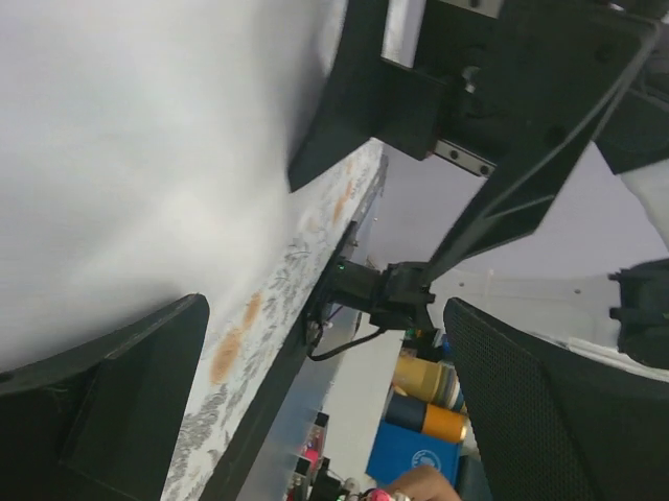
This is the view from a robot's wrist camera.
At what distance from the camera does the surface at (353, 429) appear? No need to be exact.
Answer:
About 262 cm.
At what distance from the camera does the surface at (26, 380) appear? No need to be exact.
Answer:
About 7 cm.
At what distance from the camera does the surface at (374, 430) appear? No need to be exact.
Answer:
About 262 cm.
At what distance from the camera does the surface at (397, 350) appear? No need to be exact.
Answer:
About 298 cm.
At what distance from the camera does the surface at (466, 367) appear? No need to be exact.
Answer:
About 12 cm.
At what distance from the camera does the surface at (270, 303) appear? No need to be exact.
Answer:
About 36 cm.
